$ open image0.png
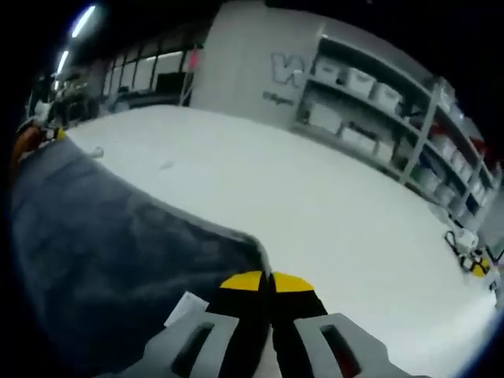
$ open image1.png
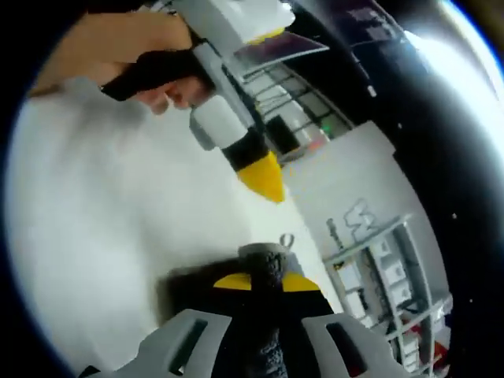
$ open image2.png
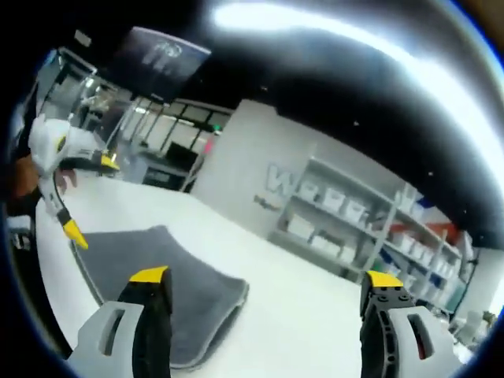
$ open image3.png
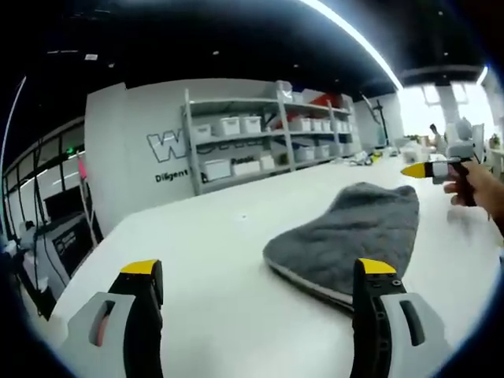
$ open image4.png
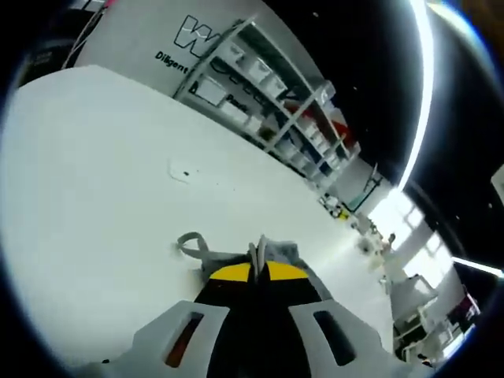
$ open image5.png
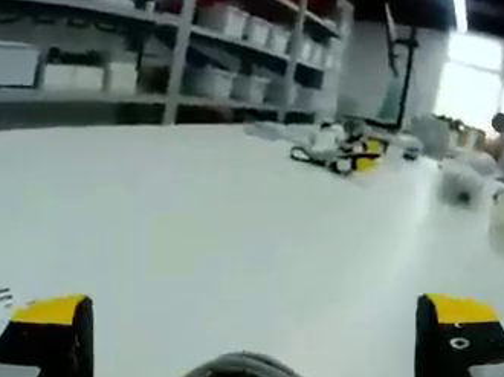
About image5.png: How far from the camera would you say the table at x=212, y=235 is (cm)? 39.2 cm.
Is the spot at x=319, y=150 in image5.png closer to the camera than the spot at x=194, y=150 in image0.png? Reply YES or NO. NO.
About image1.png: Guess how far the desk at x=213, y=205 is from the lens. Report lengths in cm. 23.3 cm.
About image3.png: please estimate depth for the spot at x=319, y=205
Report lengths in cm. 42.5 cm.
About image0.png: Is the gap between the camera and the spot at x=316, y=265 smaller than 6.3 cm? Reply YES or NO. NO.
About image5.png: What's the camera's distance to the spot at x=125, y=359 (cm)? 19.2 cm.
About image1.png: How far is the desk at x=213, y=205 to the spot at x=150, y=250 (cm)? 13.0 cm.
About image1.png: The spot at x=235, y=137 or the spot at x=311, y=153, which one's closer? The spot at x=235, y=137.
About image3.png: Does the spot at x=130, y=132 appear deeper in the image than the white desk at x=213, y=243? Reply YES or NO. YES.
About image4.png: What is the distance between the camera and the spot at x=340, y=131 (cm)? 407.2 cm.
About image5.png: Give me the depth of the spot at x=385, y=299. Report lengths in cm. 31.4 cm.
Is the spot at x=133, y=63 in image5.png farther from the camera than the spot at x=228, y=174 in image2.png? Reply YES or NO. NO.
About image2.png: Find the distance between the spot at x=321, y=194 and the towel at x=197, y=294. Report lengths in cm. 218.7 cm.
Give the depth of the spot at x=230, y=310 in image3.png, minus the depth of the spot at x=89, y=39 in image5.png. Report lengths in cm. -195.6 cm.
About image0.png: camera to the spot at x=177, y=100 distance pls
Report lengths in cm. 204.8 cm.
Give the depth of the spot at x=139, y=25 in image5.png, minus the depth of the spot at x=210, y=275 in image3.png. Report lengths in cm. 215.2 cm.
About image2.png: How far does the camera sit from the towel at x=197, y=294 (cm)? 30.1 cm.
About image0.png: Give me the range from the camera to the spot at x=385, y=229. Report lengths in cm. 22.5 cm.
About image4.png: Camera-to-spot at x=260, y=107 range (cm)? 265.5 cm.
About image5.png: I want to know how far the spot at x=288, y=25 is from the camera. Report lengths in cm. 369.7 cm.
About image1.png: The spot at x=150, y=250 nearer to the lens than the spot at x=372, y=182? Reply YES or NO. YES.
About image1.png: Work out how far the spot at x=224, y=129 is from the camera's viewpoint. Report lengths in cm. 8.6 cm.
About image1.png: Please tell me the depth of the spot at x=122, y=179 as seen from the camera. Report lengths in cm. 11.1 cm.
